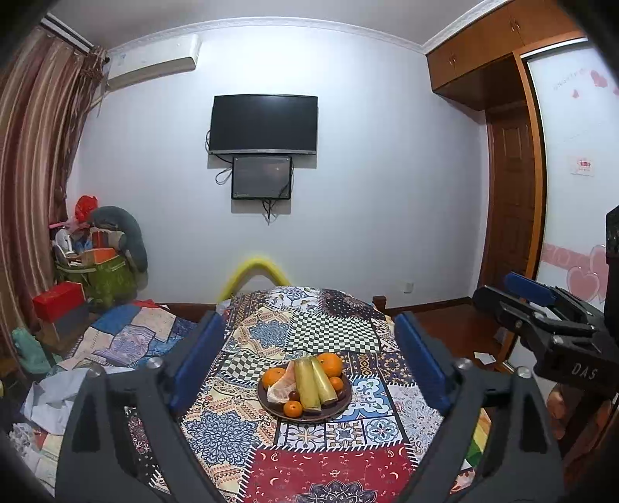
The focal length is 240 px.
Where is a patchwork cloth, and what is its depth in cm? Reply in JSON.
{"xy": [314, 332], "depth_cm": 69.3}
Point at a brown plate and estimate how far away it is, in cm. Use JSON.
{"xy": [338, 407], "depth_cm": 37.3}
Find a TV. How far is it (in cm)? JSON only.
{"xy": [246, 123], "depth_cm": 137.1}
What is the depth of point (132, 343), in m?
0.71
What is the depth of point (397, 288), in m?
1.91
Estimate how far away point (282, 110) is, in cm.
139.0
